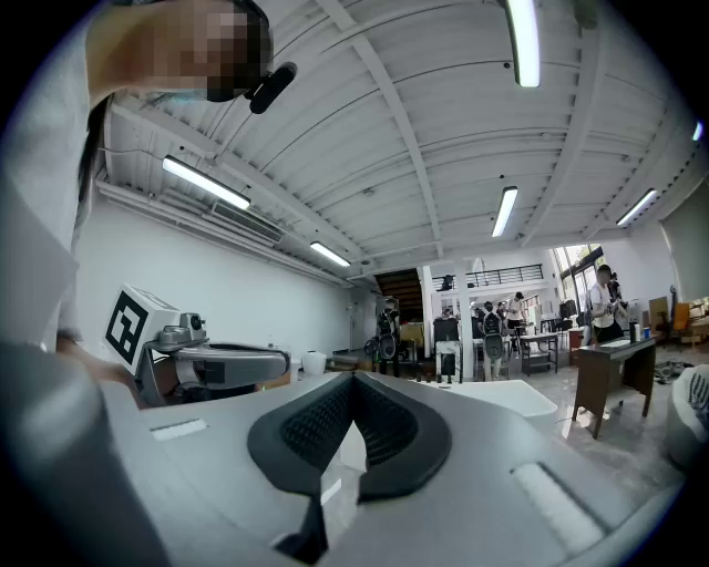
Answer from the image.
Camera-to-spot at pixel (243, 263) range? Use a full sentence.
The estimated depth of the spot at pixel (243, 263) from the camera is 2.80m.
Camera-to-spot at pixel (452, 373) range? Use a full sentence.
The estimated depth of the spot at pixel (452, 373) from the camera is 2.61m.
Camera-to-spot at pixel (332, 243) range? Use a full sentence.
The estimated depth of the spot at pixel (332, 243) from the camera is 3.34m.
Camera-to-spot at pixel (432, 243) range? Use a full sentence.
The estimated depth of the spot at pixel (432, 243) from the camera is 2.82m.
Camera-to-spot at pixel (394, 163) range? Use a full sentence.
The estimated depth of the spot at pixel (394, 163) from the camera is 1.58m.
Camera-to-spot at pixel (279, 167) range? Use a full sentence.
The estimated depth of the spot at pixel (279, 167) from the camera is 1.58m.
